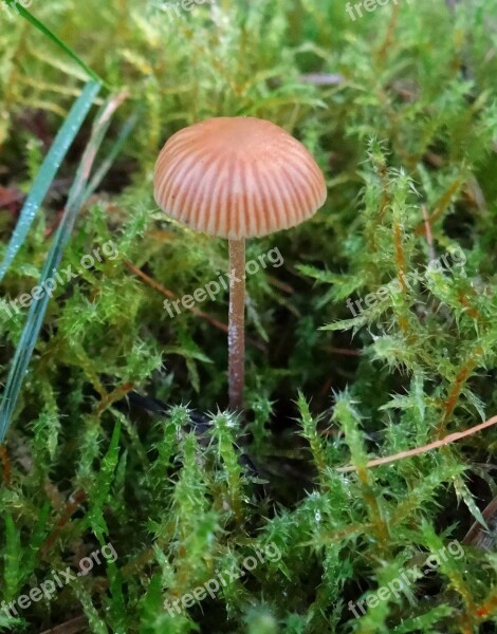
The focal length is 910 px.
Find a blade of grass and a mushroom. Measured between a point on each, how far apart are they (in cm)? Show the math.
Blade of grass: pixel (112, 154), depth ≈ 11.4 cm
Mushroom: pixel (238, 198), depth ≈ 8.3 cm
Difference across the image ≈ 1.9 cm
Depth difference = 11.4 - 8.3 = 3.1 cm
Distance = √(difference across the image² + depth difference²) = √(1.9² + 3.1²) = 3.6 cm
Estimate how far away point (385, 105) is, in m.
0.114
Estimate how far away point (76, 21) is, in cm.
12.9
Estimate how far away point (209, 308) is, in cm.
11.1
